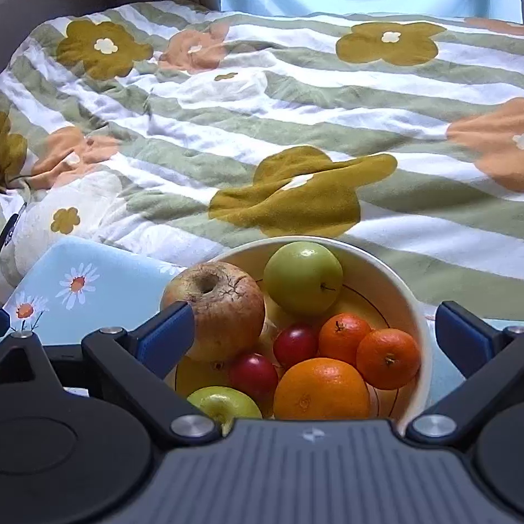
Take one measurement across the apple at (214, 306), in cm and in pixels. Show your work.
Actual span ≈ 6.9 cm
Edges: (191, 267), (243, 353)
Span in the image = sqrt((243 - 191)^2 + (353 - 267)^2) = 100 px
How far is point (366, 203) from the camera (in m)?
0.618
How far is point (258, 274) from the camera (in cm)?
32.9
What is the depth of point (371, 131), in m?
0.762
